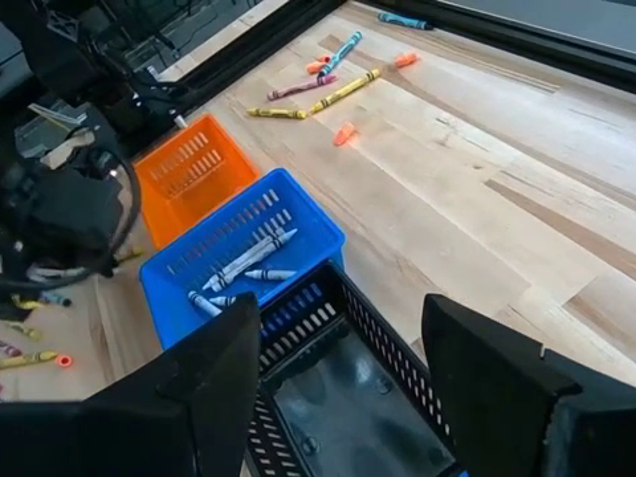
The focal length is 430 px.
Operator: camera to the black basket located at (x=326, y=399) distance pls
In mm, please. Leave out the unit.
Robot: 300
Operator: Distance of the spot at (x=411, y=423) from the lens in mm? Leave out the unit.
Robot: 271
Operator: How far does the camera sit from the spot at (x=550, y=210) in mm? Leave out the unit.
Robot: 324
